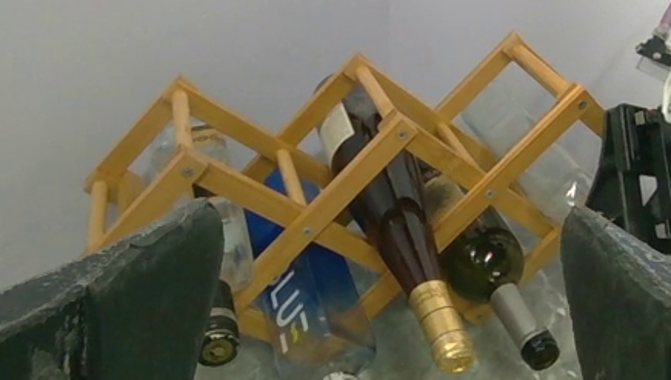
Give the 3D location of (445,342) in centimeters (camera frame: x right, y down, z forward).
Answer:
(7.5, 10.2, 45.1)

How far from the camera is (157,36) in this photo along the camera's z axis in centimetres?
64.8

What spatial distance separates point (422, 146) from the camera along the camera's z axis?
510mm

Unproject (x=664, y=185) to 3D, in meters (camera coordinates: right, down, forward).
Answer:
(0.218, -0.003, 0.419)

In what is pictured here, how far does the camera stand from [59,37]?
1.891 ft

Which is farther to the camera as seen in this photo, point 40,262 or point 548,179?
point 40,262

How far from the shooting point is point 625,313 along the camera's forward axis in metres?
0.10

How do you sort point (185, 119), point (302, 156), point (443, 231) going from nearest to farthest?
point (185, 119) < point (443, 231) < point (302, 156)

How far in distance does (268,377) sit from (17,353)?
1.782ft

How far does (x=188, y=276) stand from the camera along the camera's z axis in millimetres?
133

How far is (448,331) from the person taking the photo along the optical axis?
45.5 cm

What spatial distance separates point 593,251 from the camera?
0.12 metres

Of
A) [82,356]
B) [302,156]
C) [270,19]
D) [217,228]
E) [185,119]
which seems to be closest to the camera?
[82,356]

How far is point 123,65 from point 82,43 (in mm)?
47

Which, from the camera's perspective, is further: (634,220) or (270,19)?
(270,19)

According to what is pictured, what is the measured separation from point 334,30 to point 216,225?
72.6cm

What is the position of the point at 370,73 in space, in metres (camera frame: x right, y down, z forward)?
(0.031, -0.102, 0.575)

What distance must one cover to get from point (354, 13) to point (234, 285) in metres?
0.48

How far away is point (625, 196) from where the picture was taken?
1.412ft

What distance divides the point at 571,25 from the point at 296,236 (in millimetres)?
449

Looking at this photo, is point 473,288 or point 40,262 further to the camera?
point 40,262

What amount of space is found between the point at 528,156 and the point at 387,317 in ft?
0.72

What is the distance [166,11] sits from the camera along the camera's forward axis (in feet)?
2.12
